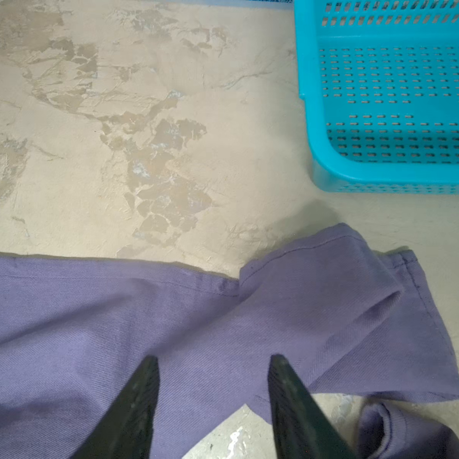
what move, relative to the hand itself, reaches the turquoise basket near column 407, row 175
right: 125 millimeters, then up: 41 millimeters, then forward: 103 millimeters
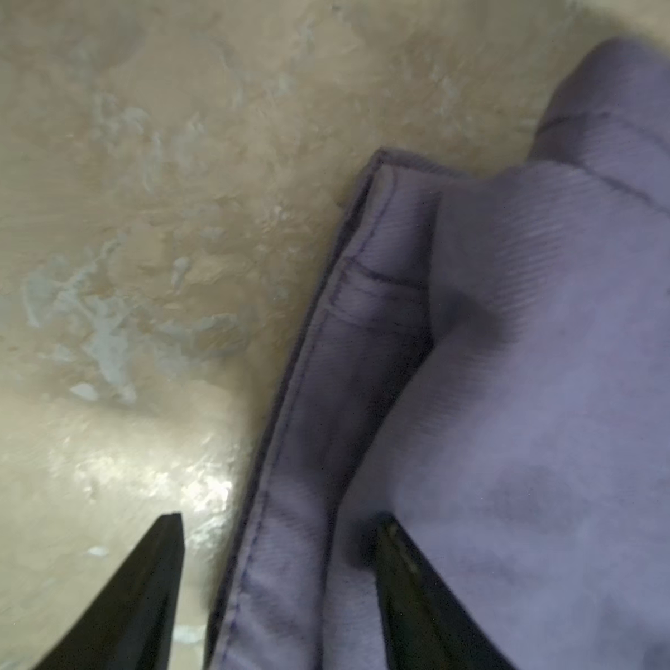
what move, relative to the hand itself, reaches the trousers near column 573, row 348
right: 67 millimeters, then up: 45 millimeters, then forward: 12 millimeters
